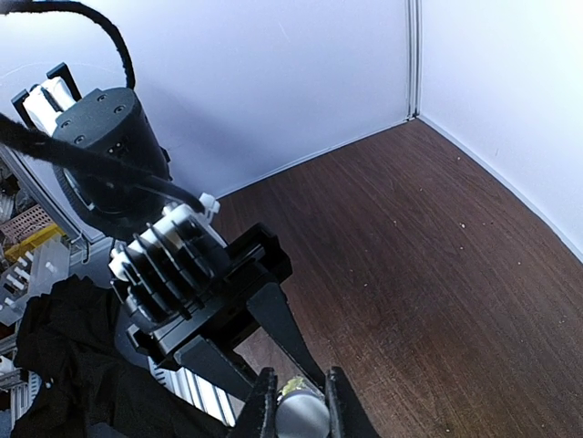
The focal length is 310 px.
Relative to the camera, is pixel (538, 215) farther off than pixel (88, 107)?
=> yes
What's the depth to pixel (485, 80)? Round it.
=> approx. 56 cm
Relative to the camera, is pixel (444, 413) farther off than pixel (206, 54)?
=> no
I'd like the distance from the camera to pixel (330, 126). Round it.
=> approx. 80 cm
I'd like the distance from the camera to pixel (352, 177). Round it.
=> approx. 70 cm
